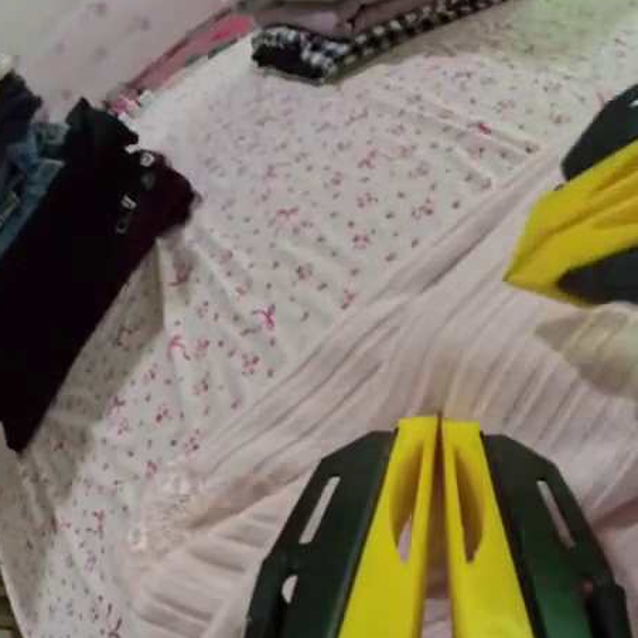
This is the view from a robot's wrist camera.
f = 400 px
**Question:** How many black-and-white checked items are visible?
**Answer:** Just one.

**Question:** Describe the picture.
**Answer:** Yellow and black grippers reach over a pale, ribbed garment on a floral sheet, with folded clothes lying around it.

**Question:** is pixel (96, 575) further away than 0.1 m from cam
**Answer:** Yes

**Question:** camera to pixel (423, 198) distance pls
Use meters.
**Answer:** ~0.289 m

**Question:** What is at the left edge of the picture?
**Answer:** It is a pile of dark folded clothes.

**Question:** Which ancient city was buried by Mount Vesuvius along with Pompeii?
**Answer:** Herculaneum was also buried by the eruption in AD 79.

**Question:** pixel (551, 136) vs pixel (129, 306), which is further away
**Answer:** Pixel (129, 306)

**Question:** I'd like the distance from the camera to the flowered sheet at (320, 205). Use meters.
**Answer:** ~0.342 m

